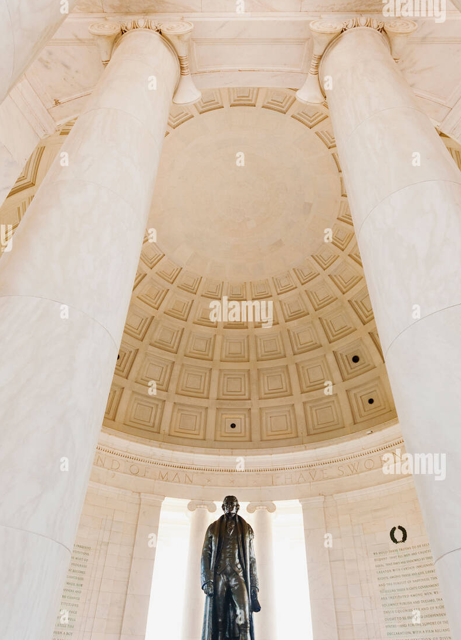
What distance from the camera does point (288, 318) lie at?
27.9 metres

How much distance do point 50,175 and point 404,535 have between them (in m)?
20.0

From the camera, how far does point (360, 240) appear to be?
623cm

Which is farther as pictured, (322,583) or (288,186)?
(288,186)

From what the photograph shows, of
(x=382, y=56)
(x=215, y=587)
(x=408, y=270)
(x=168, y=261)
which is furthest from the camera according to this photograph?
(x=168, y=261)

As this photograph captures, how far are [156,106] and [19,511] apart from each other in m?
6.45

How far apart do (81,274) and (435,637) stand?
19.5m

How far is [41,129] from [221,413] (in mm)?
19710

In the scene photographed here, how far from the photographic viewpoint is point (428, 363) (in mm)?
4390

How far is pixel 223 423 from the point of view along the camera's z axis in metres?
27.2

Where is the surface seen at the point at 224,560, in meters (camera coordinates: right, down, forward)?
(-0.16, 6.16, 12.04)

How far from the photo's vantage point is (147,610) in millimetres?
19731

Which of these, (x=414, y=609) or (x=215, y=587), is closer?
(x=215, y=587)

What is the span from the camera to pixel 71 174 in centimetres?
601

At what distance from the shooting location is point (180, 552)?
24.7 meters

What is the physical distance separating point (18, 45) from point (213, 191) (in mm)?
21615

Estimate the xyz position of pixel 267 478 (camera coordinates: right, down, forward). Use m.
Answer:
(1.87, 8.09, 24.15)

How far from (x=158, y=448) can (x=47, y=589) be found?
70.0 ft

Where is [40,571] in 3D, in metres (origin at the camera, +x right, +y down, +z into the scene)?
(-1.38, 1.83, 3.44)

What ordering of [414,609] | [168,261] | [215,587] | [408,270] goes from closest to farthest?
1. [408,270]
2. [215,587]
3. [414,609]
4. [168,261]

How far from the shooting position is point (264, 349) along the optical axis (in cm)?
2816

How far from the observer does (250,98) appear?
2163 centimetres
